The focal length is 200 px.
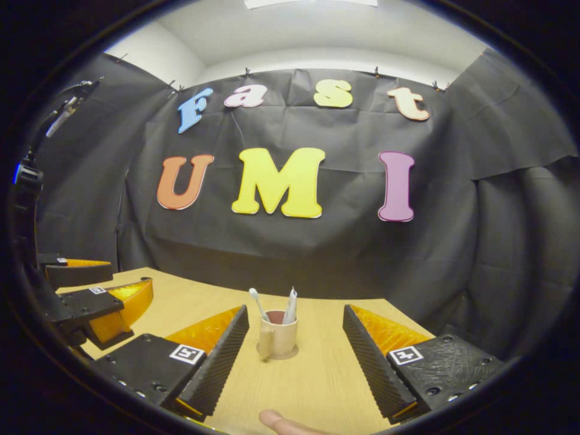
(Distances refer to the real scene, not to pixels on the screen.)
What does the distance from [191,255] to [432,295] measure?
41.69 inches

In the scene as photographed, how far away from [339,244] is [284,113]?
2.442ft

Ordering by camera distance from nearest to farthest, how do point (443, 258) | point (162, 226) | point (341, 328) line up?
point (341, 328) → point (443, 258) → point (162, 226)

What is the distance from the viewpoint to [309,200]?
0.72 meters

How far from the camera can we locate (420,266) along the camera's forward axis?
0.61 m

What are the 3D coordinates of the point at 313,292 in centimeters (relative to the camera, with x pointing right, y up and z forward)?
(9.1, -33.0, 69.9)

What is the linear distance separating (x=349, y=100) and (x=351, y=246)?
80.9cm

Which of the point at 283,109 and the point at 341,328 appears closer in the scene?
the point at 341,328

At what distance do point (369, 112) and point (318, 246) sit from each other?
29.76 inches

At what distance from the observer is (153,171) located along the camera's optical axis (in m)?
0.86

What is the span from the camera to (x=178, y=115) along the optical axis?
0.94 meters

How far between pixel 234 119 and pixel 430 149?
96.5 centimetres

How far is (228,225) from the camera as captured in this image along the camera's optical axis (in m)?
0.76

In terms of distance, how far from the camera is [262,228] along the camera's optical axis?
0.73m

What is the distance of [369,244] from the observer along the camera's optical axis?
0.66 m

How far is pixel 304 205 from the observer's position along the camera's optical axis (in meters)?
0.72

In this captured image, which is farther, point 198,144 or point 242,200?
point 198,144

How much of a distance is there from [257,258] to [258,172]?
39.7 centimetres

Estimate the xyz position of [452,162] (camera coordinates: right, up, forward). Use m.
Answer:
(0.726, 0.290, 0.606)

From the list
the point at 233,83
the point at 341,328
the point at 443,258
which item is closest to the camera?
the point at 341,328

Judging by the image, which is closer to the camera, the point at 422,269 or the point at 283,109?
the point at 422,269

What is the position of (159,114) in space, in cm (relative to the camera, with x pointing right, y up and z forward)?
(-94.1, 83.7, 95.1)

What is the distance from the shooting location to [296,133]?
31.18 inches
